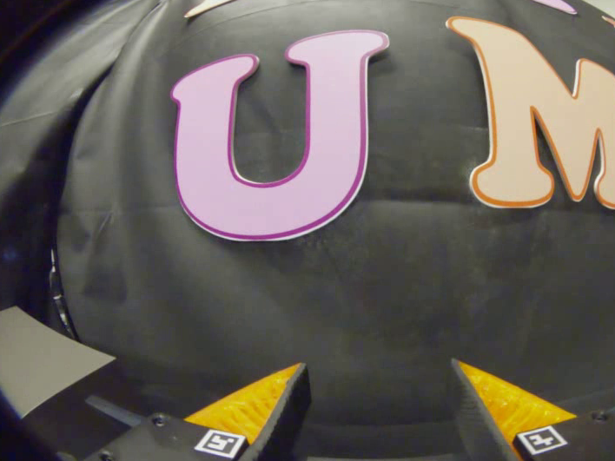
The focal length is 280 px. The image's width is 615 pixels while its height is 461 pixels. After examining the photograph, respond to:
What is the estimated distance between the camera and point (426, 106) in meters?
0.250

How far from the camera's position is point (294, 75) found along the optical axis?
290 mm

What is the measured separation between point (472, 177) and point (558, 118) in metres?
0.150

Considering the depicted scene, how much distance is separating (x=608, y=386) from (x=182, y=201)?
0.746 m

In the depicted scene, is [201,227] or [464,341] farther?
[201,227]

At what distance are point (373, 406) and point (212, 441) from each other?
1.032ft

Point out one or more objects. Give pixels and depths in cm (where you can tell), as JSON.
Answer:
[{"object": "flat grey panel", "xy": [34, 359]}, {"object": "small square black-and-white marker tag", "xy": [219, 444], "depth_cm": 6.4}]

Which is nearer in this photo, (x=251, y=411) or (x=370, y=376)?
(x=251, y=411)

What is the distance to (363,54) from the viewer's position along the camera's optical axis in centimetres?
26.1

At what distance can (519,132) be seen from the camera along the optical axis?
0.222m

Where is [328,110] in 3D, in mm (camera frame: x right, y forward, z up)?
(14, 276, 144)

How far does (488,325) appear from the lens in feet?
0.822

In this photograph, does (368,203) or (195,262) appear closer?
(368,203)

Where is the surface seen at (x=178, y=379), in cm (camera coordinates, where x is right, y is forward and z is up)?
(-23.2, 37.0, -25.8)

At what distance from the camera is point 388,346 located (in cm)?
28.2

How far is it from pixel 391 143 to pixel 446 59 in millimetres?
145

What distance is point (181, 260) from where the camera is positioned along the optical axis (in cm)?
34.5

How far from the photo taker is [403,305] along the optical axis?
0.897 ft
